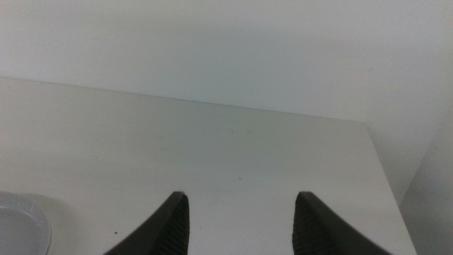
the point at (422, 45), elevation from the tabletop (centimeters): 16.0
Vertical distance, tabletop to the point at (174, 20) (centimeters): 15.3
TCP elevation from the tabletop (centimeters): 24.8
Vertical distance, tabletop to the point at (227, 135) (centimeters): 0.0
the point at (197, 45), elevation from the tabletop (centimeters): 11.3
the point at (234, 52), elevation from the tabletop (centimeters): 10.8
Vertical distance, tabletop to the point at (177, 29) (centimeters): 13.8
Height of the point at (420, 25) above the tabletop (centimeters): 19.1
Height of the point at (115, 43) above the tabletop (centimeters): 9.5
